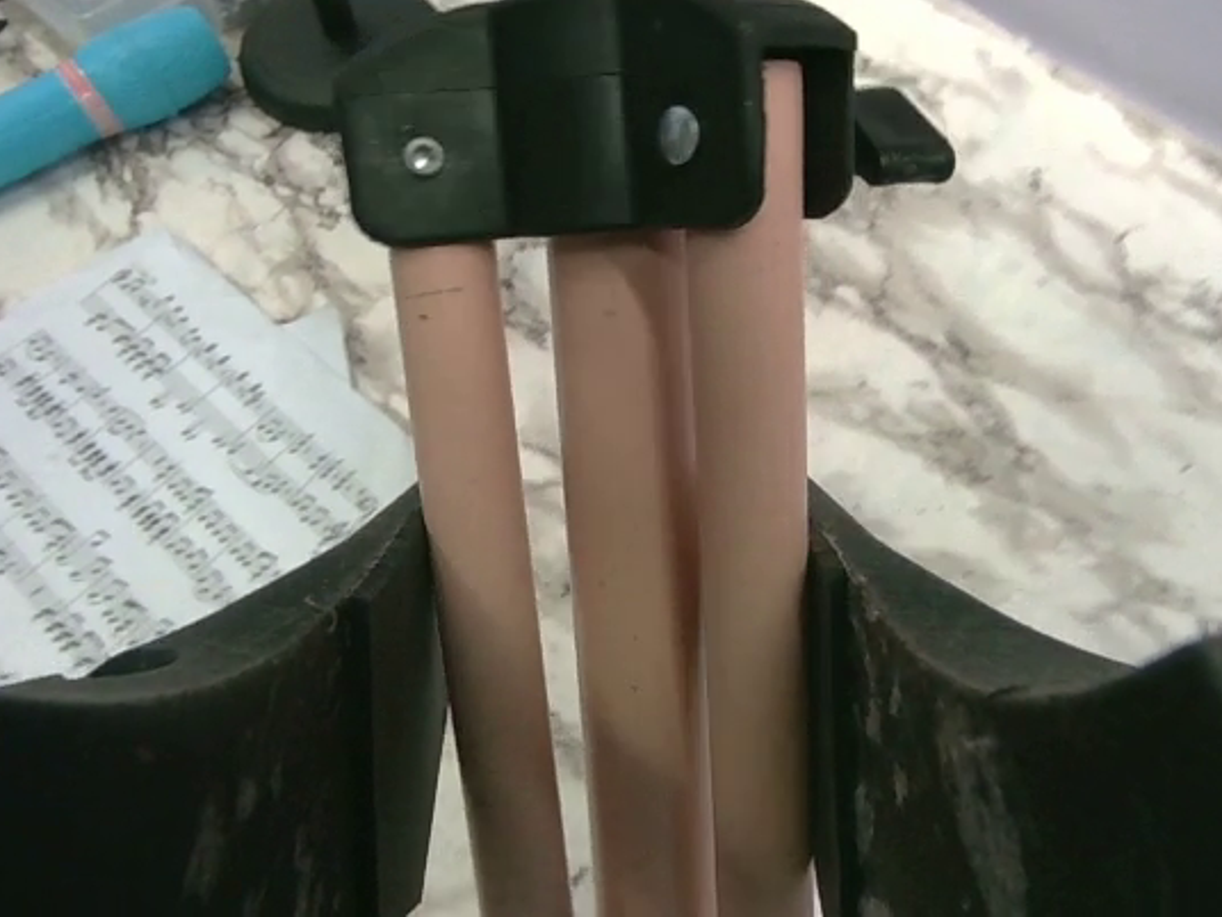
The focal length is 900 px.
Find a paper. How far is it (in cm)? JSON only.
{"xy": [151, 450], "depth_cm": 34.5}
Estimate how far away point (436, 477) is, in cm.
11.9
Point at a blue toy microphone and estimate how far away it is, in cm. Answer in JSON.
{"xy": [151, 67], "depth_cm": 41.7}
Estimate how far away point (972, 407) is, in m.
0.373
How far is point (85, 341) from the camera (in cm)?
37.1
